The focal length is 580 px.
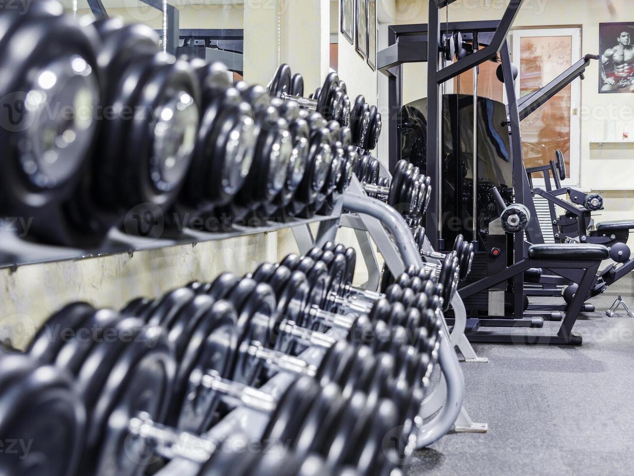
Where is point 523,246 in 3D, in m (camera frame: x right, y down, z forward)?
(1.39, 0.05, 3.91)

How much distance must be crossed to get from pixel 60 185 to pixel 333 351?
2.03 ft

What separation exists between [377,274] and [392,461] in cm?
192

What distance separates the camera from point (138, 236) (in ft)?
2.44

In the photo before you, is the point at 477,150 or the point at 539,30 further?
the point at 539,30

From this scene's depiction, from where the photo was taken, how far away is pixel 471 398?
8.68 ft

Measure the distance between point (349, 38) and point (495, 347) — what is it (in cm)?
235

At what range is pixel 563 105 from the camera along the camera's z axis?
7.31 meters

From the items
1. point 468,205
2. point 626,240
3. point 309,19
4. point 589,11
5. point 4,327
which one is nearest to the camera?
point 4,327

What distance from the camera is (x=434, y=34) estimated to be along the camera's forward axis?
3621 millimetres

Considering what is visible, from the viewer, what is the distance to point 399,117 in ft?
14.3

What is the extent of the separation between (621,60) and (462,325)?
18.9ft

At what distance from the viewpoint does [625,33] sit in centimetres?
726

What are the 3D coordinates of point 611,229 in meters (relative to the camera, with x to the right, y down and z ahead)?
(2.59, -0.07, 5.12)

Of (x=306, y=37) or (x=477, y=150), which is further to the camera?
(x=477, y=150)

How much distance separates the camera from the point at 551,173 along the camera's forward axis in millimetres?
7505

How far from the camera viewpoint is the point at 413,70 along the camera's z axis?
7046 millimetres

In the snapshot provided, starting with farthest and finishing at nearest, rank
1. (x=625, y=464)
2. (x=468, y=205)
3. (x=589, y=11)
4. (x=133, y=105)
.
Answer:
(x=589, y=11) → (x=468, y=205) → (x=625, y=464) → (x=133, y=105)

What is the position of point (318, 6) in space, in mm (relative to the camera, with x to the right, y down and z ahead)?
(7, -1201, 3003)

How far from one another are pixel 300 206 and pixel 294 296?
22 centimetres

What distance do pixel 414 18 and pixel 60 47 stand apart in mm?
7463

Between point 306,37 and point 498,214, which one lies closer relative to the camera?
point 306,37

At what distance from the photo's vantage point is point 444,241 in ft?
14.0
